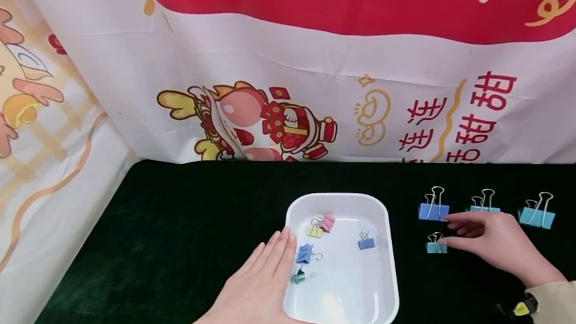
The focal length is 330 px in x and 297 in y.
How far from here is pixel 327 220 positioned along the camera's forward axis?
1.868 ft

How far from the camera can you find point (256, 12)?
49.9cm

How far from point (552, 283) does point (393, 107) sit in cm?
37.8

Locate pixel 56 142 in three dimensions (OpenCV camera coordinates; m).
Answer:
(-0.363, -0.032, 0.569)

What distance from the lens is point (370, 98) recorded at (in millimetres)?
571

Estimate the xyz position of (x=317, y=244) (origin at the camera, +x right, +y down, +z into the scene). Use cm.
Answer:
(5.1, 15.8, 55.2)

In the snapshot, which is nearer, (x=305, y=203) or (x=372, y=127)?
(x=305, y=203)

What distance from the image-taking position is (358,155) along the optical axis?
0.690m

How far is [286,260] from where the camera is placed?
0.452 metres

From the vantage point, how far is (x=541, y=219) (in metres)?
0.524

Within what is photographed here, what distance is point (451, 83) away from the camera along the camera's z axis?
21.07 inches

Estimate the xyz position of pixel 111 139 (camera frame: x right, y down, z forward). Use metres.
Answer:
(-0.342, -0.047, 0.693)

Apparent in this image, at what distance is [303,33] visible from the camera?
49.8cm

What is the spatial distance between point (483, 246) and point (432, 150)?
0.281 metres

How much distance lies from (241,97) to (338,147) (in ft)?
0.710

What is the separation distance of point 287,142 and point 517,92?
1.416ft

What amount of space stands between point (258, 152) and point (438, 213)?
1.263ft

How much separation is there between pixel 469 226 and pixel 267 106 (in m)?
0.430

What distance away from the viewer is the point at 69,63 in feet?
1.980
